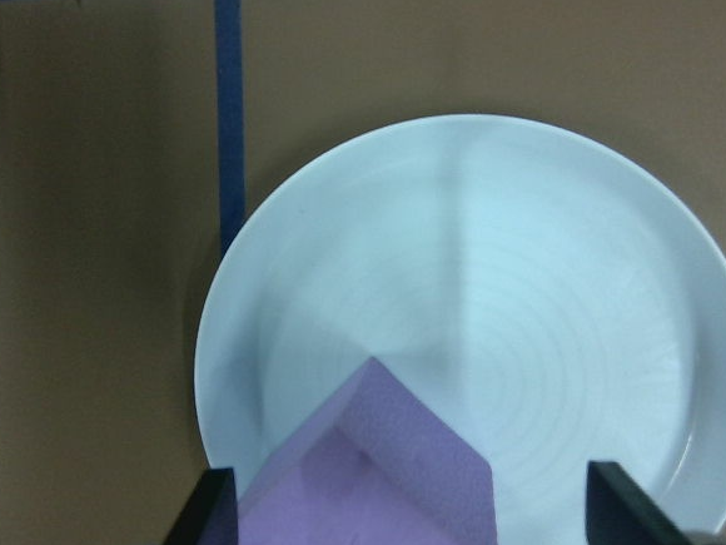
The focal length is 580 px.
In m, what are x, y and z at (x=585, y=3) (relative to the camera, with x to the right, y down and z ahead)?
(0.076, -0.092, 0.195)

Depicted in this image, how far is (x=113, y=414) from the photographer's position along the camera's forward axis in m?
0.24

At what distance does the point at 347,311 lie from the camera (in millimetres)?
219

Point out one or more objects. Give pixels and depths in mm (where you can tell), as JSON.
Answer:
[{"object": "pale blue plate", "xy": [562, 293], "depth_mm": 207}, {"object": "purple block", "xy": [374, 481]}]

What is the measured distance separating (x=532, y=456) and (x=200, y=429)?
0.12m

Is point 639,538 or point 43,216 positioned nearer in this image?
point 639,538

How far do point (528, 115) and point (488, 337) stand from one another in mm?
81

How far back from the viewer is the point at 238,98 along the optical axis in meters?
0.22

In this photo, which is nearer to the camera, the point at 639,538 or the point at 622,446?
the point at 639,538

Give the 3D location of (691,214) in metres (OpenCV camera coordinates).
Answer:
(0.108, -0.019, 0.189)

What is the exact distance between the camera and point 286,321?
22.2 centimetres

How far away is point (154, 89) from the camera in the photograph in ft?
0.72

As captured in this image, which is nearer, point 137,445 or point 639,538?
point 639,538

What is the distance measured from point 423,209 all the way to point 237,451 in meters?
0.12

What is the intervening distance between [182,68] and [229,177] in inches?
1.74

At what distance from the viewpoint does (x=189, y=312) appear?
23.1 cm

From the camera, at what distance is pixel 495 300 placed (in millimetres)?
211

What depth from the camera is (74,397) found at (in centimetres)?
24.4
